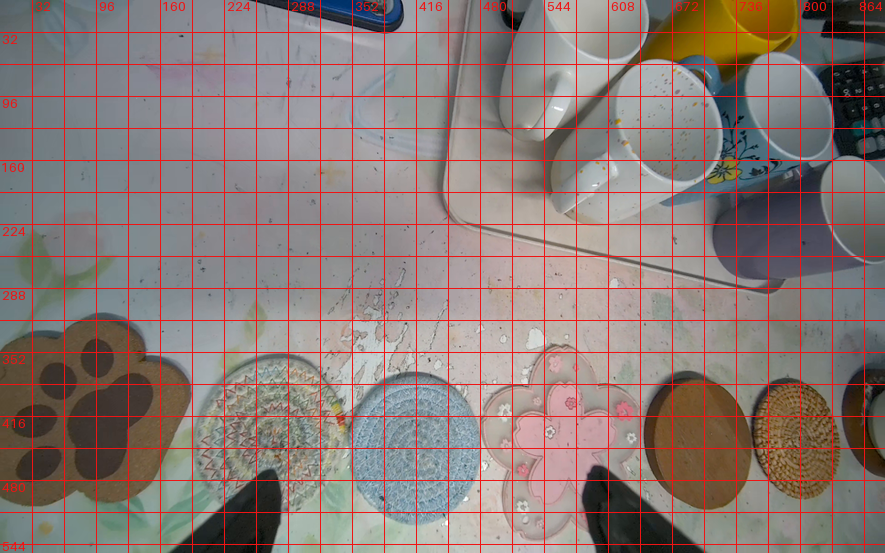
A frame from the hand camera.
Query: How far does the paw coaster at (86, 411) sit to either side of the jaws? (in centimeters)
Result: 23.3 to the left
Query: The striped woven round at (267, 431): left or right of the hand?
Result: left
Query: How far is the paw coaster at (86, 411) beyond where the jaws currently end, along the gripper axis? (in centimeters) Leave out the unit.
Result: 9.8
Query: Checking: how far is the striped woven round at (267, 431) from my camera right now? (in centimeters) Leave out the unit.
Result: 23.2
